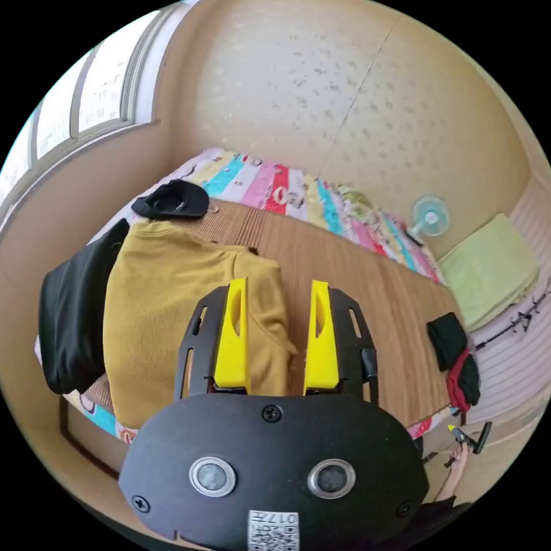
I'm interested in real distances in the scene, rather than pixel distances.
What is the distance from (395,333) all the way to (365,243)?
52.2 centimetres

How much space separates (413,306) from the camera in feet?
2.111

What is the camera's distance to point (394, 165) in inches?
40.18

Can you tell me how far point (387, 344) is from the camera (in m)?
0.469

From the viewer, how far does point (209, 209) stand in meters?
0.642

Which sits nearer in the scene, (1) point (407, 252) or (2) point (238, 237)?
(2) point (238, 237)

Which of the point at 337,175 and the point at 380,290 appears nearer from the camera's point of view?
the point at 380,290

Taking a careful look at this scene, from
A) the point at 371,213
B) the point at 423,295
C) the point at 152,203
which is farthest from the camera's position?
the point at 371,213

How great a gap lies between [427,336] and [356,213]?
883 millimetres

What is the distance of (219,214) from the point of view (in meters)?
0.643

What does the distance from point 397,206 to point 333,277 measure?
1.365m

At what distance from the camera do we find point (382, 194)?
4.070 feet

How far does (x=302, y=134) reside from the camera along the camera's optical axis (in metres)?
1.027

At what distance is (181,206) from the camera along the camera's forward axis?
579mm

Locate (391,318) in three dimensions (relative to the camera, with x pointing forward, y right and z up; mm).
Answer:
(548, 454, -165)

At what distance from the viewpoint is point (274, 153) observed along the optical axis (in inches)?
45.91

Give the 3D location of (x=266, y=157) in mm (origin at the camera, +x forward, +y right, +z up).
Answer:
(1203, -80, 980)

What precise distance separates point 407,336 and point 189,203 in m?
1.037

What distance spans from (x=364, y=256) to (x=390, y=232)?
61.6 cm

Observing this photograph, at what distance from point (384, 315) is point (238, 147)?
1.548 m

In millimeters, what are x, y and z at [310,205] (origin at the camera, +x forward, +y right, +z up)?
(905, 198, 402)

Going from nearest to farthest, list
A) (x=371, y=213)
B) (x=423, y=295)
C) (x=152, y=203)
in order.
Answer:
1. (x=152, y=203)
2. (x=423, y=295)
3. (x=371, y=213)

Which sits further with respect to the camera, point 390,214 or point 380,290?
point 390,214
